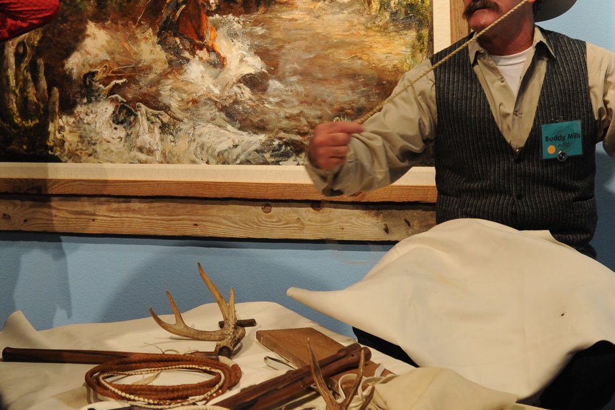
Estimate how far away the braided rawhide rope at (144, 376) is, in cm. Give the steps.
Edge pixels: (84, 379), (239, 379)
True span ≈ 31.6 cm
Span in pixels = 239 - 84 = 155 px
Focal length ≈ 950 px
Distance from the camera = focal length × true span / span in pixels = 950 × 31.6 / 155 = 193.7 cm
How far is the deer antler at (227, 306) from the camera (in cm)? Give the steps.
Edge pixels: (167, 291), (239, 349)
True span ≈ 21.9 cm
Span in pixels = √((239 - 167)² + (349 - 291)²) = 92 px
Distance from the camera = focal length × true span / span in pixels = 950 × 21.9 / 92 = 226.1 cm
